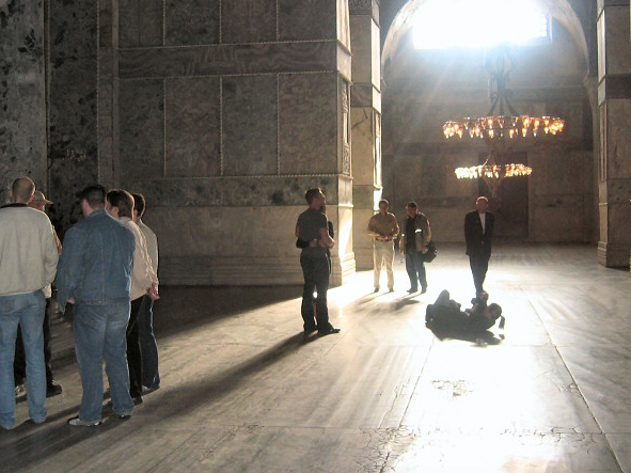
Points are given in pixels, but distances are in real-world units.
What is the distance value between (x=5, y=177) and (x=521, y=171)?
19082mm

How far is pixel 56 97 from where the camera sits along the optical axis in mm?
8477

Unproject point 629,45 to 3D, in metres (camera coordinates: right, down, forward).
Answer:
(7.25, -4.41, 17.53)

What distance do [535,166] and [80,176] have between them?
23.0 meters

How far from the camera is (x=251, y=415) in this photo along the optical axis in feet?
17.0

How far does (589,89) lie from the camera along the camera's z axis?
23.7m

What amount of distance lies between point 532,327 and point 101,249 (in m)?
5.60

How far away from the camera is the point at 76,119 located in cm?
851

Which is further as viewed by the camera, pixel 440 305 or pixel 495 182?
pixel 495 182

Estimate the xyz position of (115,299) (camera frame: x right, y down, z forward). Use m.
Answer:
(-1.29, 0.41, 5.05)

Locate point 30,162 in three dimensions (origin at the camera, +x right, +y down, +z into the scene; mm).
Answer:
(-2308, -598, 6306)

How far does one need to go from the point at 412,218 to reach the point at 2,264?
867cm

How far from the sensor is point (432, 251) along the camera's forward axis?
42.4ft

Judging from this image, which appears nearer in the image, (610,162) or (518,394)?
(518,394)

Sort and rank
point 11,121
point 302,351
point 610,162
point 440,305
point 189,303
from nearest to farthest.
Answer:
point 11,121, point 302,351, point 440,305, point 189,303, point 610,162

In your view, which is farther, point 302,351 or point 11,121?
point 302,351

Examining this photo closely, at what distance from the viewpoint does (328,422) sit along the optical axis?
4.98 meters

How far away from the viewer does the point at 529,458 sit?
4.15m

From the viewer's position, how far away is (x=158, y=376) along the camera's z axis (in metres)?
6.05

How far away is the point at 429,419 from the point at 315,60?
9850mm

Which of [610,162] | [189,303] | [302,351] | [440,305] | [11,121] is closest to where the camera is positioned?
[11,121]

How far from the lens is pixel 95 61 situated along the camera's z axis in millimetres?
8435

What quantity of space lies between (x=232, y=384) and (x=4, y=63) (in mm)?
3085
